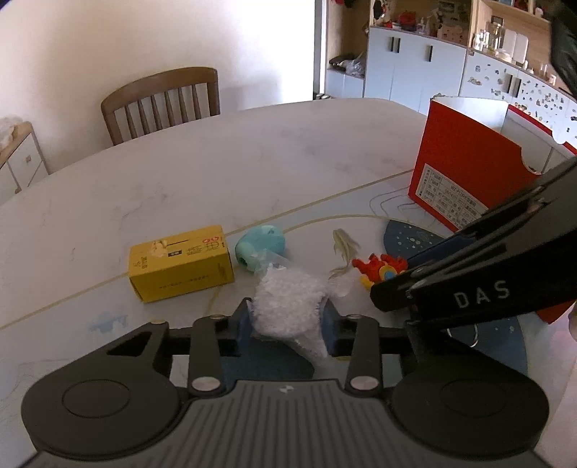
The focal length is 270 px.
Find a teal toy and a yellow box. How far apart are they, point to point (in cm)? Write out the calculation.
Teal toy: at (261, 247), depth ~ 18.8 cm
Yellow box: at (180, 262), depth ~ 16.2 cm
Difference across the image ~ 5.1 cm
Depth difference = 18.8 - 16.2 = 2.6 cm
Straight-line distance = sqrt(difference across the image**2 + depth difference**2) = sqrt(5.1**2 + 2.6**2) = 5.7 cm
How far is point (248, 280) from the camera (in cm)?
19.0
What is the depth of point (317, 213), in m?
0.25
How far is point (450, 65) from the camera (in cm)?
140.9
